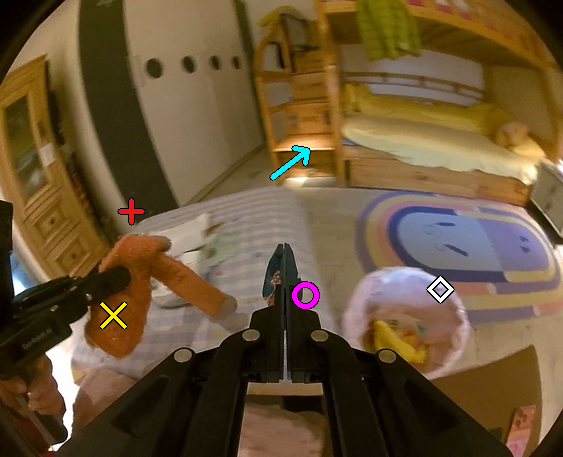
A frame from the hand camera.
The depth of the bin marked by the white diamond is 39.4 cm.
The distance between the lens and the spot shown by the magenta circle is 29.0 cm.
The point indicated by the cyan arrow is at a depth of 132.3 cm.
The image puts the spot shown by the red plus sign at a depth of 106.2 cm.
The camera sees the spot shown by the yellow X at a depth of 12.4 cm.
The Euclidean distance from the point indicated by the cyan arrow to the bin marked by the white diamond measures 117.8 cm.
